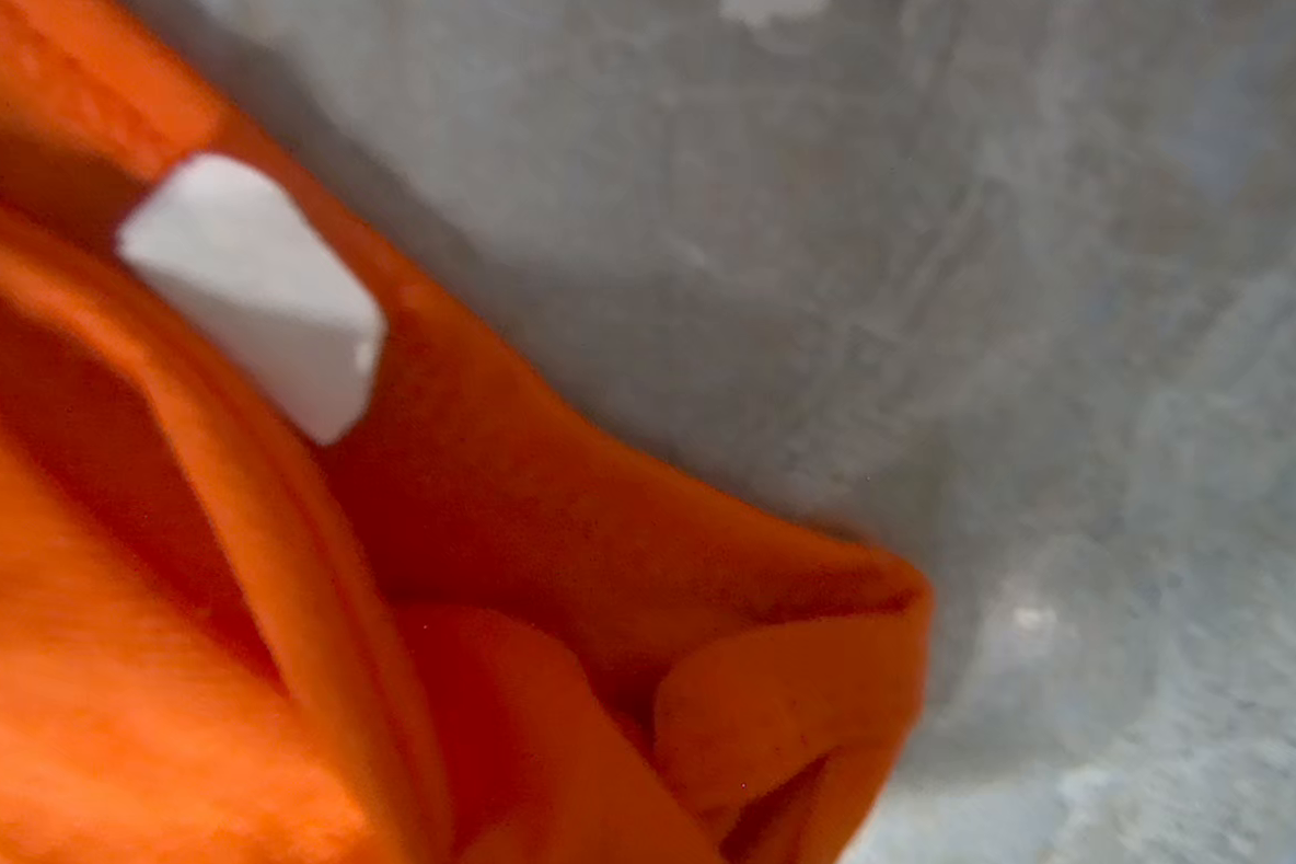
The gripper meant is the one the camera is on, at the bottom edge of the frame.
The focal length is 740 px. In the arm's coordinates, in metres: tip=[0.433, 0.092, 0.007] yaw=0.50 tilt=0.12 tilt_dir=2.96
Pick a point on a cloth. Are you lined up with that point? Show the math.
Cloth: at (118, 733)
Going straight down, the gripper lands at: (656, 801)
Offset right in the picture ≈ -0.058 m
Offset up in the picture ≈ 0.021 m
Picture right, in the arm's axes = (cos(yaw), sin(yaw)) = (cos(0.50), sin(0.50)) = (0.878, 0.479)
Picture up, in the arm's axes = (-sin(yaw), cos(yaw)) = (-0.479, 0.878)
Move = offset right * picture right + offset up * picture up = -0.058 * (0.878, 0.479) + 0.021 * (-0.479, 0.878) = (-0.061, -0.009) m
Target = tip + move = (0.433, 0.092) + (-0.061, -0.009) = (0.372, 0.083) m
Length of the move = sqrt((-0.061)^2 + (-0.009)^2) = 0.062 m
Lined up (within 0.02 m)? 0.062 >= 0.02, so no
